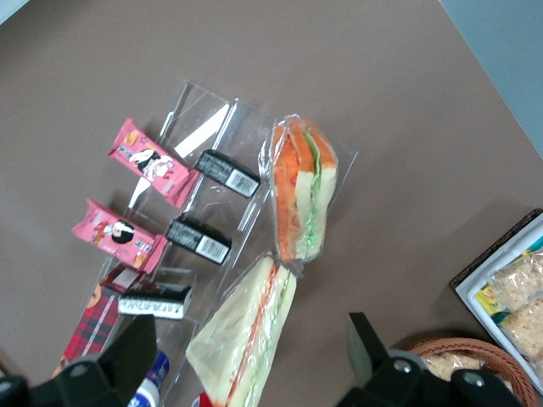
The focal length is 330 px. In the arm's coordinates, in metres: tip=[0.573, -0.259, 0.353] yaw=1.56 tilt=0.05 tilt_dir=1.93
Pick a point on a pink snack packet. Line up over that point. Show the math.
Pink snack packet: pixel (134, 150)
Spot straight below the gripper: (259, 213)
Error right in the picture ≈ -0.160 m
Error up in the picture ≈ 0.097 m
Picture right, in the arm's axes = (cos(yaw), sin(yaw)) = (cos(1.56), sin(1.56)) = (0.011, 1.000)
Picture up, in the arm's axes = (-sin(yaw), cos(yaw)) = (-1.000, 0.011)
Move = error right · picture right + error up · picture up = -0.160 · (0.011, 1.000) + 0.097 · (-1.000, 0.011) = (-0.099, -0.159) m
Target = tip + move = (0.573, -0.259) + (-0.099, -0.159) = (0.474, -0.418) m
Distance to move = √((-0.099)² + (-0.159)²) = 0.187 m
Lined up before moving (within 0.02 m)? 0.187 ≥ 0.02, so no
